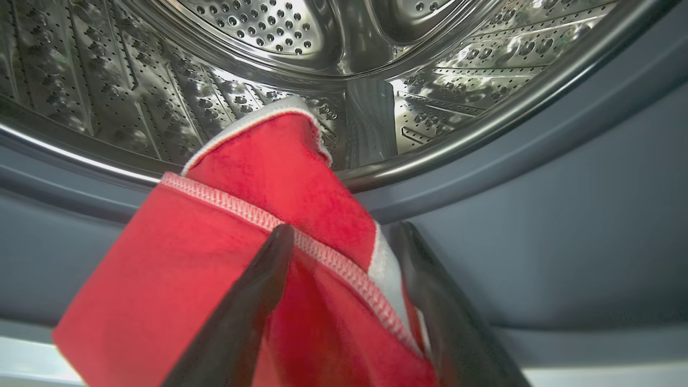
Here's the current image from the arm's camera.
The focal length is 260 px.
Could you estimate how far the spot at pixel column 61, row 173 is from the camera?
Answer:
I'd estimate 5.5 inches.
